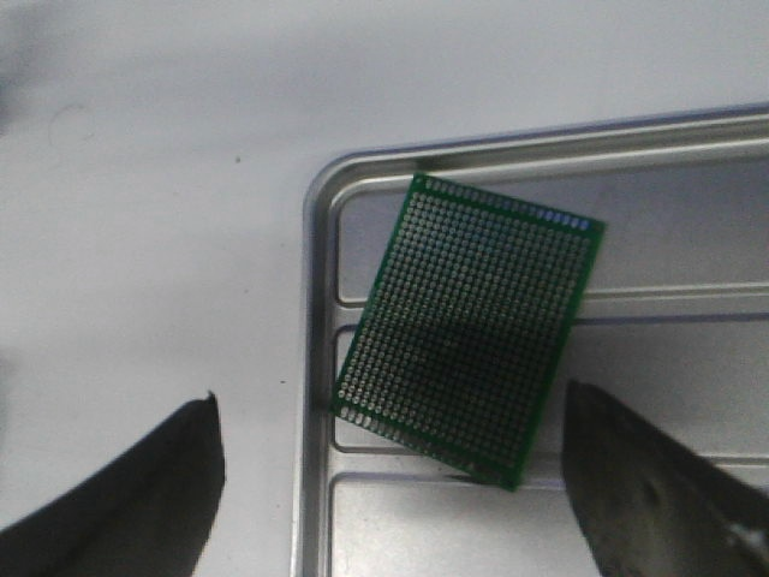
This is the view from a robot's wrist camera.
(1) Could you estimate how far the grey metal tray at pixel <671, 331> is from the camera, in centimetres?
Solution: 16.5 cm
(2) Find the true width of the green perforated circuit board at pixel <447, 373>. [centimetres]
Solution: 6.0 cm
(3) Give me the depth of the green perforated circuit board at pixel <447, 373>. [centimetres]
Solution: 17.7 cm
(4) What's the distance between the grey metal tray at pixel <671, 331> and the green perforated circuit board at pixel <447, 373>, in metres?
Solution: 0.063 m
